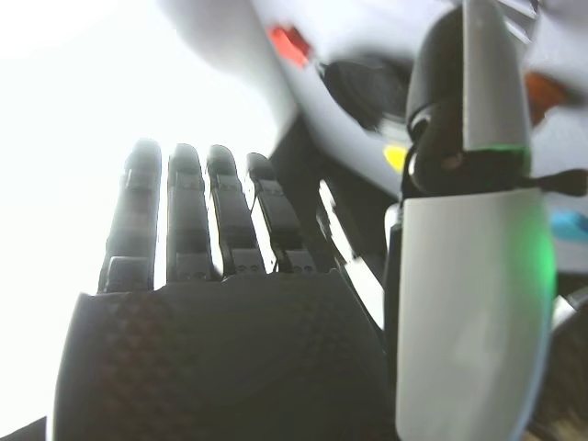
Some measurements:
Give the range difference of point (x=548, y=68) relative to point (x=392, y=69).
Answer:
approximately -107 millimeters
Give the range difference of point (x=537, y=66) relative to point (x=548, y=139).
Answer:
approximately -55 millimeters
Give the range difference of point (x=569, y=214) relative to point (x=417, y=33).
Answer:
approximately 83 millimeters
